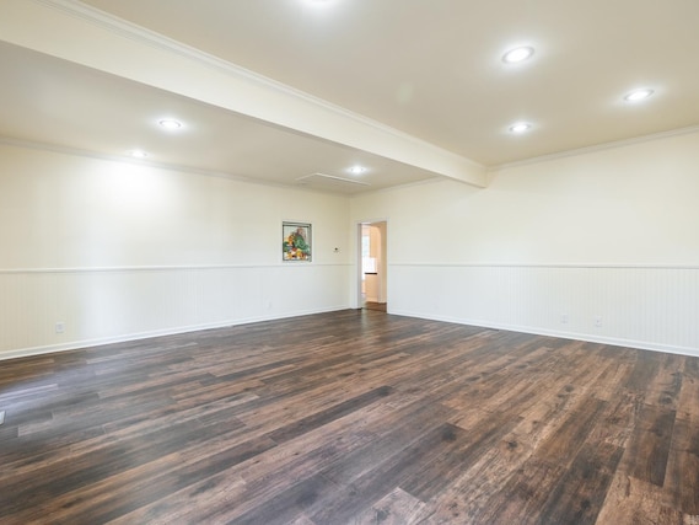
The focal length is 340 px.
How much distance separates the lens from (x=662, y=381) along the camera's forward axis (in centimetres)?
332

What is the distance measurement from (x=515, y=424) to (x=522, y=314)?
338 cm

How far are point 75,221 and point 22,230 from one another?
531 mm

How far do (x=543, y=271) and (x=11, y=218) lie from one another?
712 centimetres

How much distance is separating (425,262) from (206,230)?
13.2ft

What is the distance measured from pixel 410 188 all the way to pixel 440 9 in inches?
189

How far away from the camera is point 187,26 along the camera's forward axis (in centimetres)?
219

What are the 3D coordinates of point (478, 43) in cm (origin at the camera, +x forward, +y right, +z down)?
(242, 90, -153)

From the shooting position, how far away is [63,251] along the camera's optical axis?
4.36 m

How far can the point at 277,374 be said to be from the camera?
3471 mm

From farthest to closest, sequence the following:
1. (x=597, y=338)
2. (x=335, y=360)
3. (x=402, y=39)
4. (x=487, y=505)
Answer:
(x=597, y=338), (x=335, y=360), (x=402, y=39), (x=487, y=505)

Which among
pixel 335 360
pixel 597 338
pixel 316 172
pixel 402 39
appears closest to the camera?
pixel 402 39

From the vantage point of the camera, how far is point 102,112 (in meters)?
3.26

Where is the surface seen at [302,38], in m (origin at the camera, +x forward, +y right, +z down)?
(2.34, -0.32, -1.53)

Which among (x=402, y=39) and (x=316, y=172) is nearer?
(x=402, y=39)

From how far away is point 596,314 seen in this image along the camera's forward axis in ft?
15.7

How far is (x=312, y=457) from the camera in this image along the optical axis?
2.03 meters

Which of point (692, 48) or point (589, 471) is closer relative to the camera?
point (589, 471)

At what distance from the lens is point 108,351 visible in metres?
4.27

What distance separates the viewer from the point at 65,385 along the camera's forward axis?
314 centimetres

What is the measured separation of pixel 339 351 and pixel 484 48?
343 cm

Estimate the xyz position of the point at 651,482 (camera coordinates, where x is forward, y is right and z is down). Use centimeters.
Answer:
(186, 160, 117)
